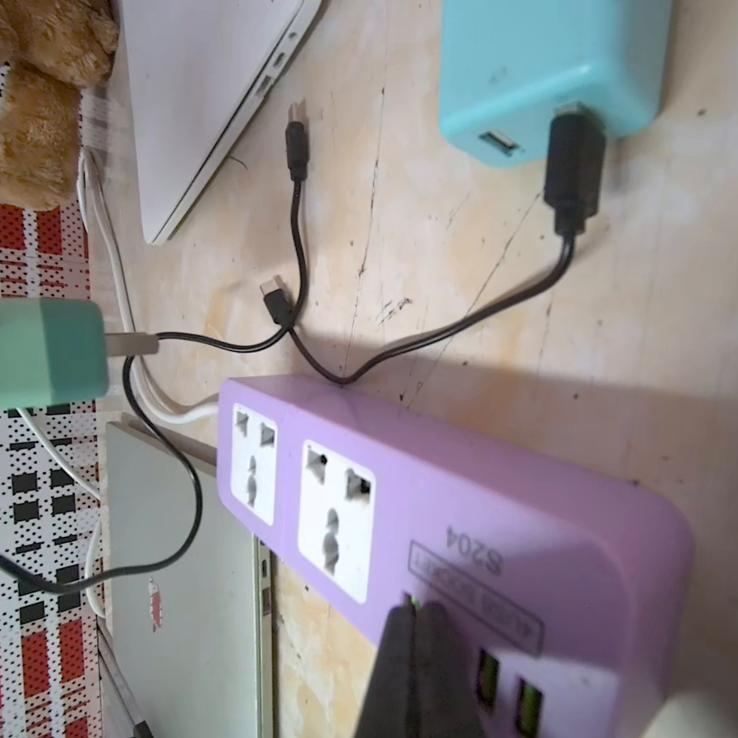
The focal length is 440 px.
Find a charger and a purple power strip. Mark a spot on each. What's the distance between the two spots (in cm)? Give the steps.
Charger: at (535, 59), depth ~ 8.1 cm
Purple power strip: at (552, 555), depth ~ 7.6 cm
Gap in the image plane ~ 8.2 cm
Depth gap = 8.1 - 7.6 = 0.5 cm
Straight-line distance = sqrt(gap in the image plane**2 + depth gap**2) = sqrt(8.2**2 + 0.5**2) = 8.2 cm
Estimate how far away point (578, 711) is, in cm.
7.4
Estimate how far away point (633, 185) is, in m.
0.094
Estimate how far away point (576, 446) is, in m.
0.105
